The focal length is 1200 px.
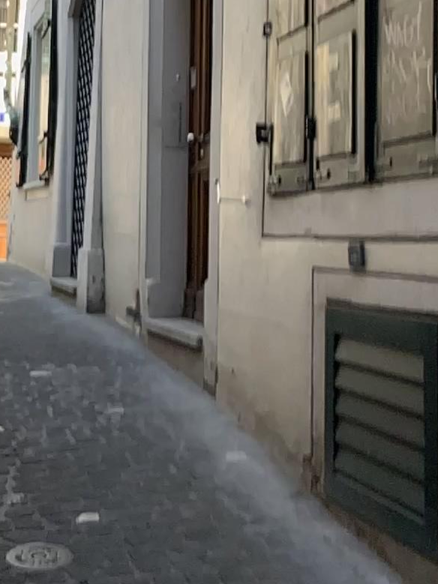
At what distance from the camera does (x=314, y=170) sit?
421 centimetres

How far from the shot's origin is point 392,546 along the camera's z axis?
354 centimetres

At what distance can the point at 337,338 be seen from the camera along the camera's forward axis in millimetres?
3977

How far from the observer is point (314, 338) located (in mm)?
4129

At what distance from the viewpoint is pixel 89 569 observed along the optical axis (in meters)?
3.51

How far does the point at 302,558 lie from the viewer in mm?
3610

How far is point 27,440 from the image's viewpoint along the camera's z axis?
474cm

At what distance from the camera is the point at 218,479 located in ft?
14.3
